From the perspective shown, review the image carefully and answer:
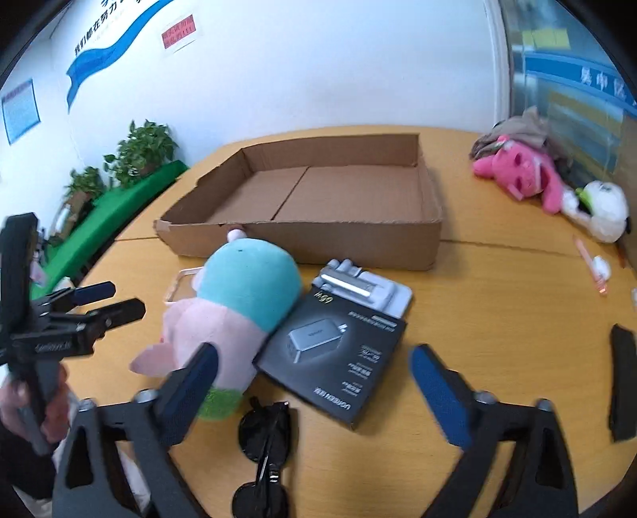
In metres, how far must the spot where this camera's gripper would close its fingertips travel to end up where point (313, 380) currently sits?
0.068

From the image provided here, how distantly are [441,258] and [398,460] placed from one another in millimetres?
255

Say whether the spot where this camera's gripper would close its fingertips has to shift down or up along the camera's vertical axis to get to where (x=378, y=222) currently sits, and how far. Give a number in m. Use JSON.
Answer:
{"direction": "up", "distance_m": 0.094}

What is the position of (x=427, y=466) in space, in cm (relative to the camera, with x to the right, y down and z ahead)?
(9.5, 15.9, 14.3)

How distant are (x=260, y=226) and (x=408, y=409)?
0.845 feet

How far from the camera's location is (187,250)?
1.264ft

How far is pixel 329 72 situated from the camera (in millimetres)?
744

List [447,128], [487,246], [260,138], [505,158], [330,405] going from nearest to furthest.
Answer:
1. [330,405]
2. [487,246]
3. [505,158]
4. [447,128]
5. [260,138]

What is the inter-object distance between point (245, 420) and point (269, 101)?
3.832 ft

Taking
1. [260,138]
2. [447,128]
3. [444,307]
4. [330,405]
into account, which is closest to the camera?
[330,405]

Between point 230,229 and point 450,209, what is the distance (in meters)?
0.363

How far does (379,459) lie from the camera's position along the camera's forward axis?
0.522 ft

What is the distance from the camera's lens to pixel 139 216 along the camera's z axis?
647 millimetres

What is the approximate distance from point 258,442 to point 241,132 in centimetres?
126.3

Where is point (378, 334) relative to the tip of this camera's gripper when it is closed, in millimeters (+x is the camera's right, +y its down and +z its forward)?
(53, 12, 69)

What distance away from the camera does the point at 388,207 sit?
397 mm

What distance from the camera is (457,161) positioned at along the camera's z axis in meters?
0.525

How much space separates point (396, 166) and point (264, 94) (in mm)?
786

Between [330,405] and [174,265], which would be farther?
[174,265]

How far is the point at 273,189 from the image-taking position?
1.690 feet

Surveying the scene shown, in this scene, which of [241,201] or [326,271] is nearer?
[326,271]

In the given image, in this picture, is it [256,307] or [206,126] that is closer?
[256,307]

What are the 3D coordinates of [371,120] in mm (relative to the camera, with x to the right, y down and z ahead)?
(239, -661, 872)

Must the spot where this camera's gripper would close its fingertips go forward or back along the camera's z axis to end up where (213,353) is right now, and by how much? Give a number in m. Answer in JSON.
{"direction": "back", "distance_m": 0.031}

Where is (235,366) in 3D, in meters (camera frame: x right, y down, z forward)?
(-0.065, 0.074, 0.185)

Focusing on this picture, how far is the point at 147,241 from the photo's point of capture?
1.672 feet

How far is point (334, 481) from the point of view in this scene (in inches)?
5.95
